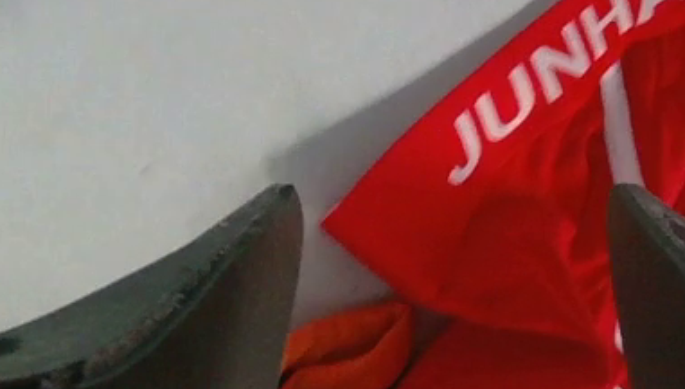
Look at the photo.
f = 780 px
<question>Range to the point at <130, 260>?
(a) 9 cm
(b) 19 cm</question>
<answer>b</answer>
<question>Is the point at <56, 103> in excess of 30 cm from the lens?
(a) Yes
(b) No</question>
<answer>b</answer>
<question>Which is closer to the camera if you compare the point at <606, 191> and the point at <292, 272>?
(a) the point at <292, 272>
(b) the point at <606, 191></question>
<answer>a</answer>
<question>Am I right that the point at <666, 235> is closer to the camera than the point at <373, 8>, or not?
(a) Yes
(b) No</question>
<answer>a</answer>
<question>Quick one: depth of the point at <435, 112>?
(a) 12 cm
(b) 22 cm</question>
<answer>b</answer>
